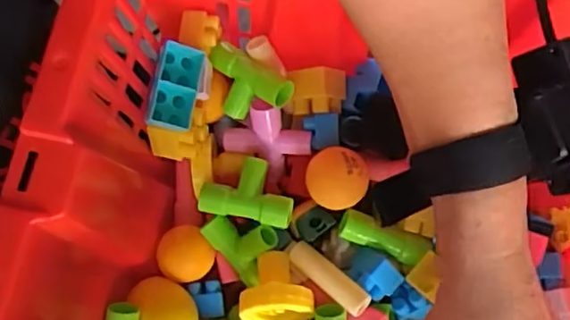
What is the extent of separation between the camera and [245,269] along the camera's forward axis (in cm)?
37.5

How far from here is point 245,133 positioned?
387mm

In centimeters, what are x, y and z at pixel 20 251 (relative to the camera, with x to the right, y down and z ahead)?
(-11.1, 3.8, 24.9)

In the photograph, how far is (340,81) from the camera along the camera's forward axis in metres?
0.382

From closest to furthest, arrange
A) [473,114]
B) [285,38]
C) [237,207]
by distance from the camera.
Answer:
[473,114] < [237,207] < [285,38]

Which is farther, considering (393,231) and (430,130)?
(393,231)

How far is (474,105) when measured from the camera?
238 mm

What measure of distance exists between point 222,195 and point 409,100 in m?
0.151

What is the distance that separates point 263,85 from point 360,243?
115 millimetres

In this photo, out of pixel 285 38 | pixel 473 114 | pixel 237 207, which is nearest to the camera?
pixel 473 114

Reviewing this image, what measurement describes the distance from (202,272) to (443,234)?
6.93 inches

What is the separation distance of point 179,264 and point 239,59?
0.441 ft

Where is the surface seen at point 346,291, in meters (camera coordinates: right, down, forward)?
(0.036, 0.078, 0.352)

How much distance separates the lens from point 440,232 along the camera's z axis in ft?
0.844

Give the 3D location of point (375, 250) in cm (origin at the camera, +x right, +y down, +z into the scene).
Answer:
(5.6, 5.6, 36.7)

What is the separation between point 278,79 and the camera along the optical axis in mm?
363

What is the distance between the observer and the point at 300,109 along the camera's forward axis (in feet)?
1.257

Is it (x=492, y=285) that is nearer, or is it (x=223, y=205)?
(x=492, y=285)

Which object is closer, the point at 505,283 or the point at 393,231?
the point at 505,283

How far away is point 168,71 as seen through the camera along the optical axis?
0.349 meters

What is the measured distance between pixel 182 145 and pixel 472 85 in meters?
0.187

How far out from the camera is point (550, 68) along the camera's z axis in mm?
265
